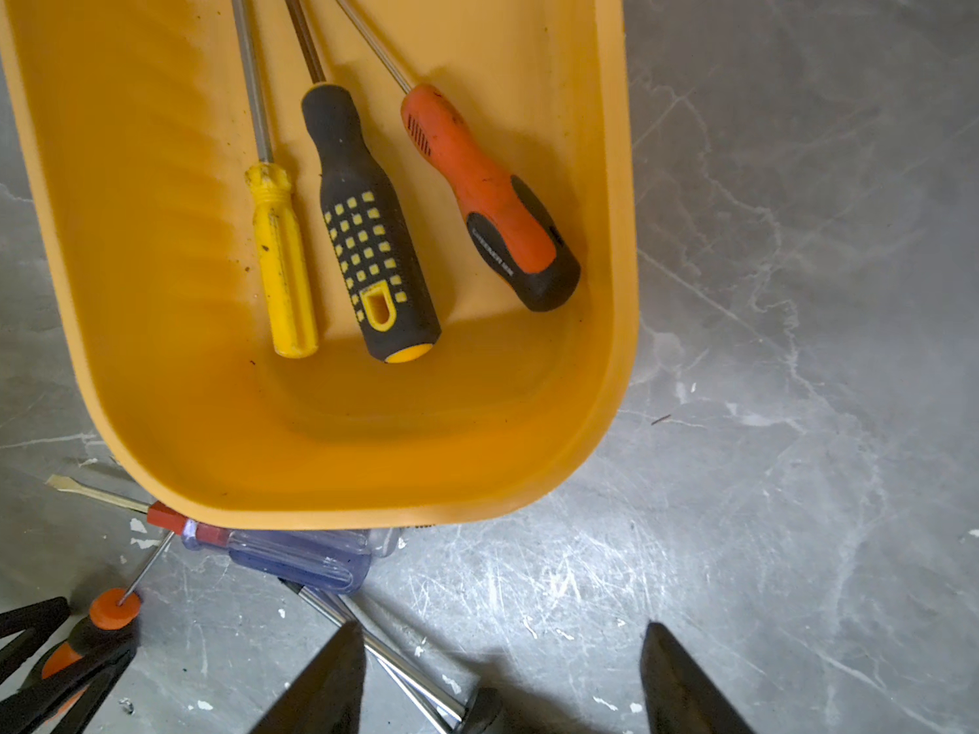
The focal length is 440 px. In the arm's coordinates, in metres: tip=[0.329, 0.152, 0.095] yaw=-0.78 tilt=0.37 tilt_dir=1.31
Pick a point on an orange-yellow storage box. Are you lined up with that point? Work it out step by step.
Orange-yellow storage box: at (363, 475)
Going straight down, the gripper lands at: (533, 490)
Gap right in the image ≈ -0.054 m
Gap up in the image ≈ 0.017 m
Image right, in the arm's axes = (cos(yaw), sin(yaw)) = (cos(-0.78), sin(-0.78)) = (0.711, -0.703)
Image up, in the arm's axes = (-sin(yaw), cos(yaw)) = (0.703, 0.711)
Move = gap right · image right + gap up · image up = -0.054 · (0.711, -0.703) + 0.017 · (0.703, 0.711) = (-0.026, 0.050) m
New position = tip + move = (0.329, 0.152) + (-0.026, 0.050) = (0.303, 0.202) m
Distance to move = √((-0.026)² + 0.050²) = 0.056 m
Lined up (within 0.02 m)? 0.056 ≥ 0.02, so no
